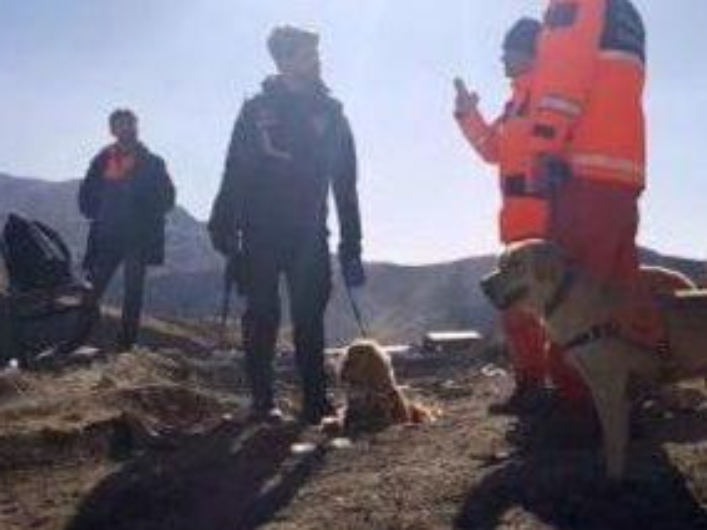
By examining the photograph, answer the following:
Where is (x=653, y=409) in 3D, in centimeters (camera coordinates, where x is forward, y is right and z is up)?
(750, 193, -93)

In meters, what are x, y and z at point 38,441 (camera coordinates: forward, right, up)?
(8.33, -2.09, -1.18)

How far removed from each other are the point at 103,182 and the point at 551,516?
33.2ft

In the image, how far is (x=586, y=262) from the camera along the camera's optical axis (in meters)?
5.99

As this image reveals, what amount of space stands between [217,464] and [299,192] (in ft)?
6.53

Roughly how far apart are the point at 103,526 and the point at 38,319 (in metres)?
9.25

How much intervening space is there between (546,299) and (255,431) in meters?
3.05

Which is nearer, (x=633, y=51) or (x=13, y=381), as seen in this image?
(x=633, y=51)

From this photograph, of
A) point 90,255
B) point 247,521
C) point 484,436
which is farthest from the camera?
point 90,255

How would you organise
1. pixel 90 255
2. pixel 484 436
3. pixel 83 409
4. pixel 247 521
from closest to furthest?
1. pixel 247 521
2. pixel 484 436
3. pixel 83 409
4. pixel 90 255

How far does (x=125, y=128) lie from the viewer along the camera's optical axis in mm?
13729

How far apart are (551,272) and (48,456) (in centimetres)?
401

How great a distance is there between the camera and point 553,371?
689 centimetres

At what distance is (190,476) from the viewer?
22.1 ft

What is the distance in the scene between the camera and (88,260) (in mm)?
14445

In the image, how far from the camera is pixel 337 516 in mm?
5356

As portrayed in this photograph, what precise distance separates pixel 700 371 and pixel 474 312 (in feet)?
170

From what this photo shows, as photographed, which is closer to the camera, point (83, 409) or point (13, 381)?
point (83, 409)

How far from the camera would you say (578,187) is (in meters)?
6.09

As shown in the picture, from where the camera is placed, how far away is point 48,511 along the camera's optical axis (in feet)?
20.5

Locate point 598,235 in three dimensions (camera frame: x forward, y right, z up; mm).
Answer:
(6010, 1263, 152)

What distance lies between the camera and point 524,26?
7907 mm
